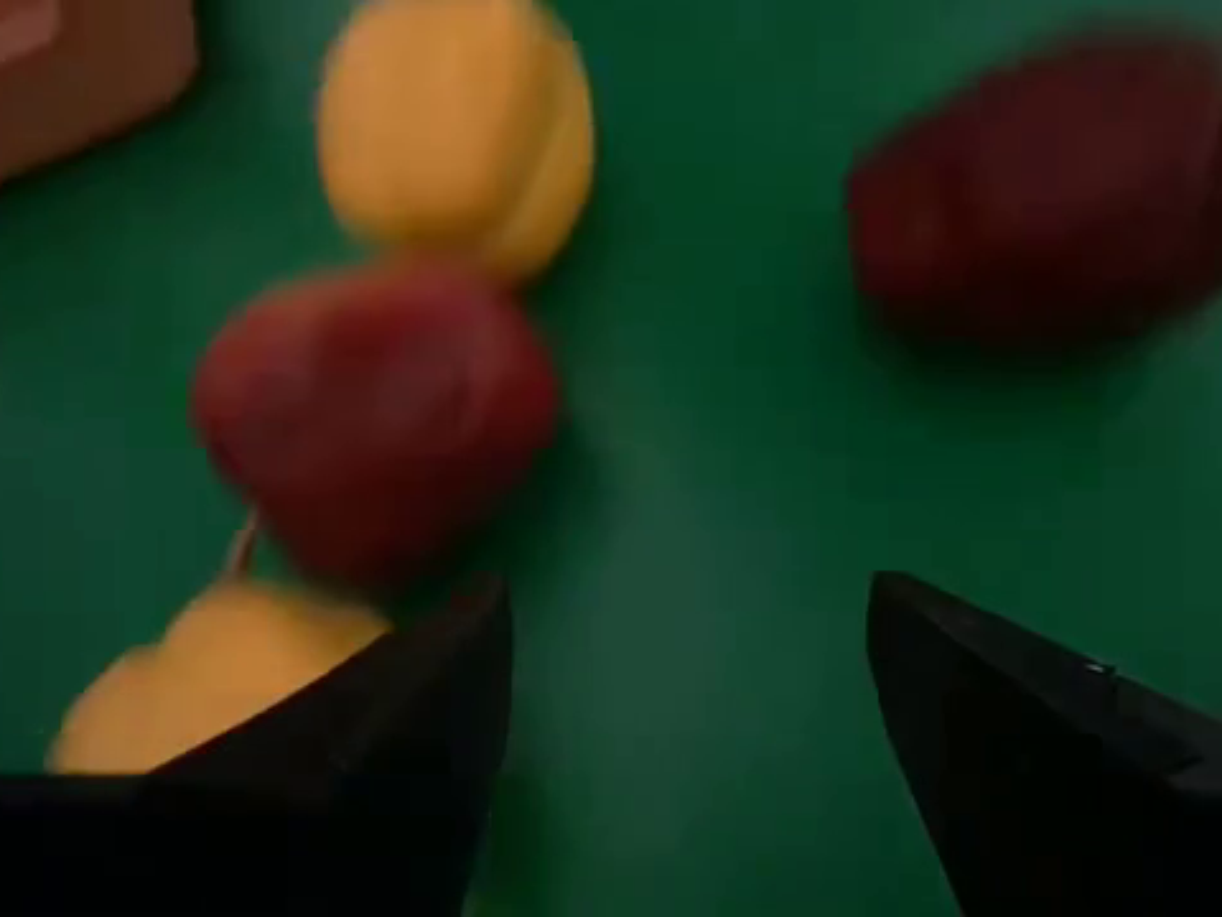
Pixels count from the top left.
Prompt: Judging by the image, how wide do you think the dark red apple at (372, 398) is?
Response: 7.4cm

